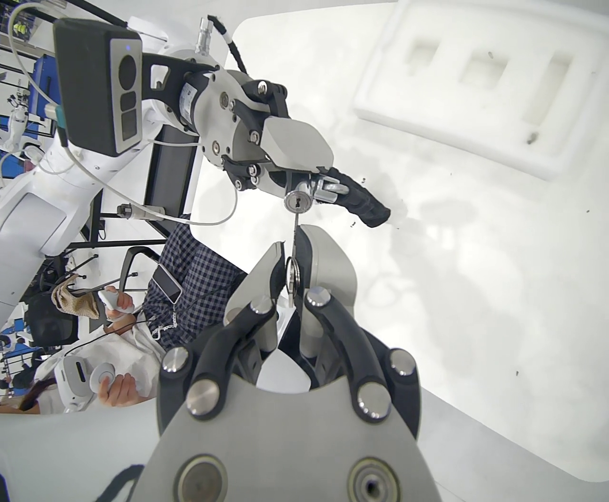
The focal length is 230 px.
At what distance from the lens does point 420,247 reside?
0.37 meters

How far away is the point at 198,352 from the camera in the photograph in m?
0.07

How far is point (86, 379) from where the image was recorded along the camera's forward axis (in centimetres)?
59.7

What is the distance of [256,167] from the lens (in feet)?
0.58

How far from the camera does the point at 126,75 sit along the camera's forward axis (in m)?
0.12

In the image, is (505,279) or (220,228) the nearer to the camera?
(505,279)

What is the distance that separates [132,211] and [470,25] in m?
1.28

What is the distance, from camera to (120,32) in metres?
0.10

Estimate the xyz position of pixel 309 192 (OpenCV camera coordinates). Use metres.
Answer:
(0.009, -0.034, 0.154)

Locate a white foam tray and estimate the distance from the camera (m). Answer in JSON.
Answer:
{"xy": [381, 101], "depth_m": 0.355}

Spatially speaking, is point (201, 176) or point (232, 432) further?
point (201, 176)

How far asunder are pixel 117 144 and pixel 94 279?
3.62m

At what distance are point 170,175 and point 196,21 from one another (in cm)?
135.0

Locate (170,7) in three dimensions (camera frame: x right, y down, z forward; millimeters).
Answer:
(-1058, -1982, 1721)

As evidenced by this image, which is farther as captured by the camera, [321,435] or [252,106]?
[252,106]

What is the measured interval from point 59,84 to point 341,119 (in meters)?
0.41

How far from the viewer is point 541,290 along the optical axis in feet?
0.95

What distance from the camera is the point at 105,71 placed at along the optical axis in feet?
0.35
